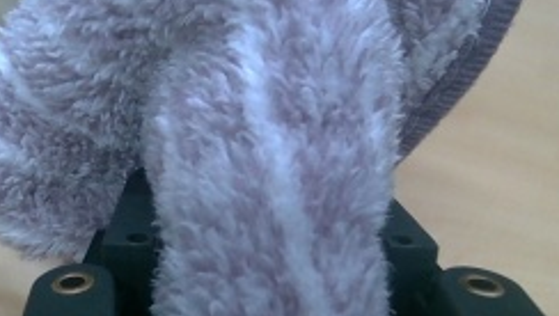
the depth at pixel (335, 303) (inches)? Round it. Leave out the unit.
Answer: 3
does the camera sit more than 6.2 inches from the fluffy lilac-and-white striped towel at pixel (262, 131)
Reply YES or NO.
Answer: NO
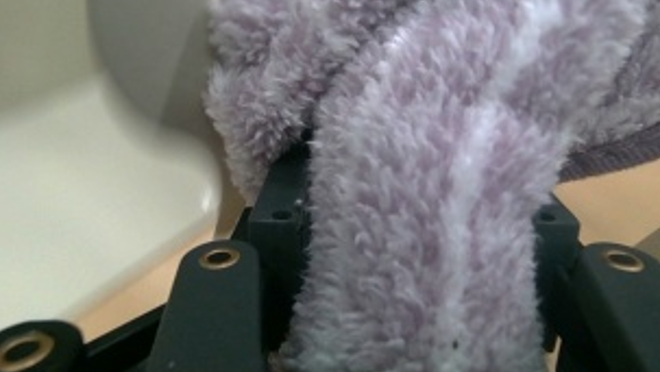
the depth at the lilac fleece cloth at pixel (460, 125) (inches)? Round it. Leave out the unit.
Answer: 3
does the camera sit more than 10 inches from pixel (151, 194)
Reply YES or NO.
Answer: NO
